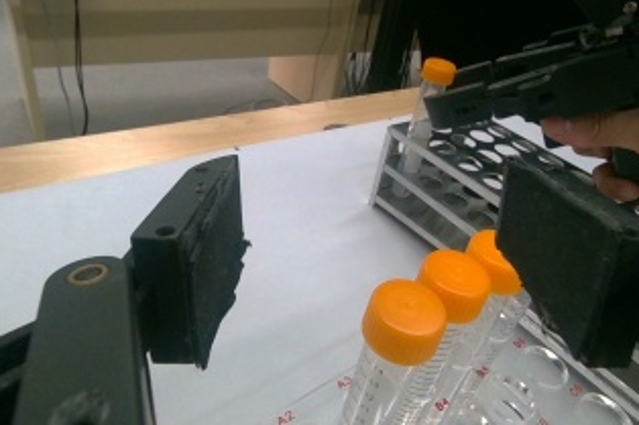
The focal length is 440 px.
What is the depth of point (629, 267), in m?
0.07
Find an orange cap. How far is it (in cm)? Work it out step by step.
Pixel: (405, 314)
Edge pixels: (388, 358), (419, 285)
Size in the image = √((419 - 388)² + (358 - 285)²) = 79 px
Real size ≈ 2.1 cm
Distance = focal length · real size / size in the image = 440 · 2.1 / 79 = 11.7 cm
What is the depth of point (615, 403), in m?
0.23
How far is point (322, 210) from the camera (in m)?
0.35
